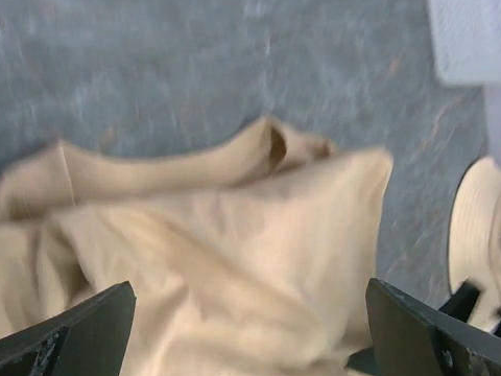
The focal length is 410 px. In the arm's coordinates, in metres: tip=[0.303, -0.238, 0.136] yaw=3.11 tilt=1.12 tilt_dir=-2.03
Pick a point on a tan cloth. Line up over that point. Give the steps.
Tan cloth: pixel (241, 241)
Where the gripper would land: (138, 286)
Gap right in the image: about 0.066 m
Gap up in the image: about 0.027 m
Image right, in the arm's axes = (cos(yaw), sin(yaw)) = (cos(3.11), sin(3.11)) = (-1.000, 0.032)
Image up, in the arm's axes = (-sin(yaw), cos(yaw)) = (-0.032, -1.000)
Move = gap right * image right + gap up * image up = 0.066 * (-1.000, 0.032) + 0.027 * (-0.032, -1.000) = (-0.067, -0.025) m
New position = tip + move = (0.303, -0.238) + (-0.067, -0.025) = (0.236, -0.263) m
Distance to move = sqrt((-0.067)^2 + (-0.025)^2) = 0.072 m
Lined up before the move (within 0.02 m)? 0.072 >= 0.02, so no
